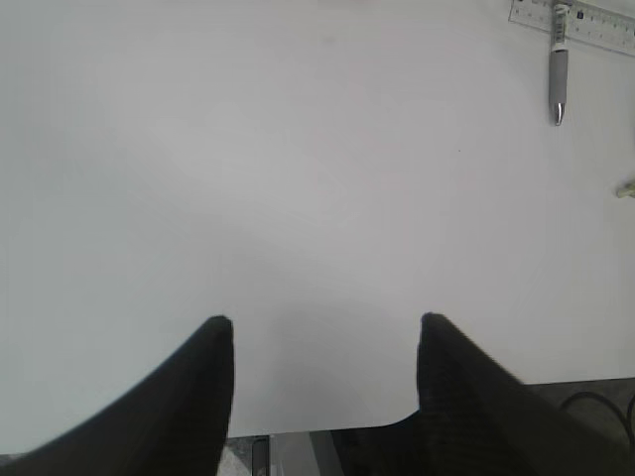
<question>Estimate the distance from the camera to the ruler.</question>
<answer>377 mm</answer>
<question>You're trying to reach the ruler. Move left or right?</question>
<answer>right</answer>
